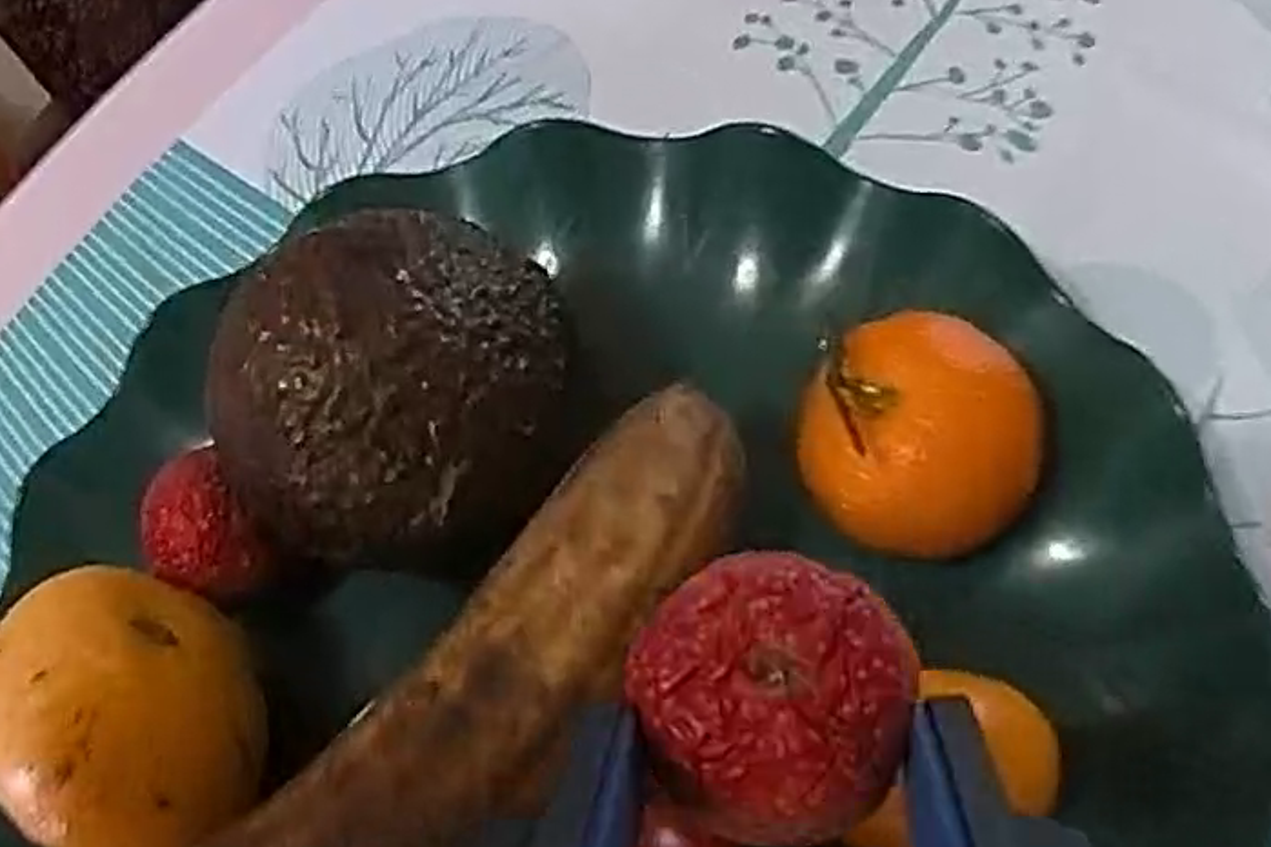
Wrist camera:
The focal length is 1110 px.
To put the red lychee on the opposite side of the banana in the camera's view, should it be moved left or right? left
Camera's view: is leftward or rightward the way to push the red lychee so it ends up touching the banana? leftward
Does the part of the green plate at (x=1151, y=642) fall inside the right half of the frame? yes
